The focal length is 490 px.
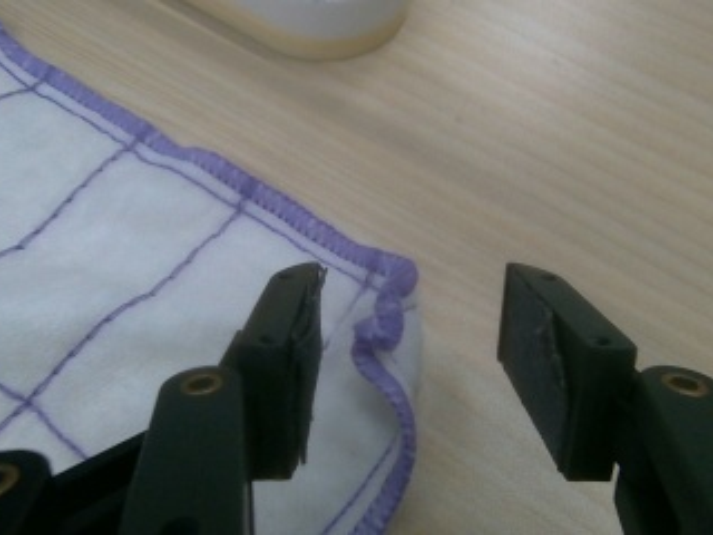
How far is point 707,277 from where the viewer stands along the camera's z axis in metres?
0.148

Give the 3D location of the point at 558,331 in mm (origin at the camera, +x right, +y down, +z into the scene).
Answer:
(33, 10, 78)

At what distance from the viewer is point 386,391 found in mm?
130

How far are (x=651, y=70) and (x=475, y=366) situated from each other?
137mm

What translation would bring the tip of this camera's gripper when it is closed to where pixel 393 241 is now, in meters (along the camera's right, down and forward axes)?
(0.000, -0.014, 0.037)

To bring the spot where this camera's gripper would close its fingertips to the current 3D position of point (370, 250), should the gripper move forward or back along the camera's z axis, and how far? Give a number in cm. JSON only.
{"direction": "forward", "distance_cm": 3.6}

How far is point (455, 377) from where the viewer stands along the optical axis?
0.134 m

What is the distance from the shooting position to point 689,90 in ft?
0.581

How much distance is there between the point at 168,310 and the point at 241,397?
0.276ft

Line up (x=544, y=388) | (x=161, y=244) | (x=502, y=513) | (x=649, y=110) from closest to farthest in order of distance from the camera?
1. (x=544, y=388)
2. (x=502, y=513)
3. (x=161, y=244)
4. (x=649, y=110)

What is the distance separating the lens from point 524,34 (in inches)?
7.26

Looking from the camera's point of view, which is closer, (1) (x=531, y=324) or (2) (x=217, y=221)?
(1) (x=531, y=324)

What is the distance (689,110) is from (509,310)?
0.444 ft

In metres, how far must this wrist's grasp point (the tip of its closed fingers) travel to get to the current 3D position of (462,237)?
0.047

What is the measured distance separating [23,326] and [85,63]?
0.314 ft

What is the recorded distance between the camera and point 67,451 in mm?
124

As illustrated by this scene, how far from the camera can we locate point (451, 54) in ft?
0.588

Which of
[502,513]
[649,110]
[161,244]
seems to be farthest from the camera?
[649,110]

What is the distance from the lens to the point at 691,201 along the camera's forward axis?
6.24 inches

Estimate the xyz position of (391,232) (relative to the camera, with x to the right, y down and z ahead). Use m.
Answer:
(0.011, -0.011, 0.151)

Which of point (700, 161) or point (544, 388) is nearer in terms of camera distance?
point (544, 388)

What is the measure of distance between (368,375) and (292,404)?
0.193ft

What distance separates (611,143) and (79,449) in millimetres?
188

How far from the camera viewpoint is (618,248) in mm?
151

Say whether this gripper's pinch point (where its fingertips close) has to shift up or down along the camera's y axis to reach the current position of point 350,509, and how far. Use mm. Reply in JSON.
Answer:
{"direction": "down", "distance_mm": 54}

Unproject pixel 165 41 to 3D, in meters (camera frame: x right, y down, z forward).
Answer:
(-0.069, -0.083, 0.177)

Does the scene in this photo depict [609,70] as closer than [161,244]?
No
